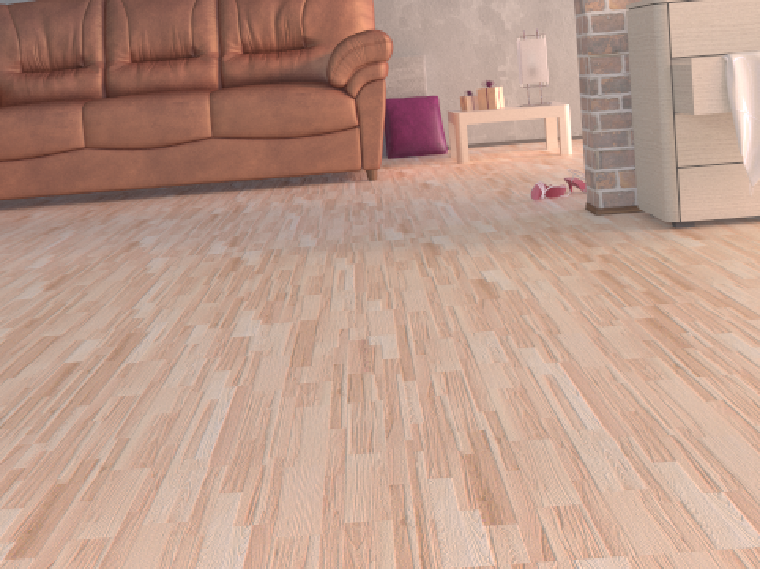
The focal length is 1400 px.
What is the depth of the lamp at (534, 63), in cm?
685.5
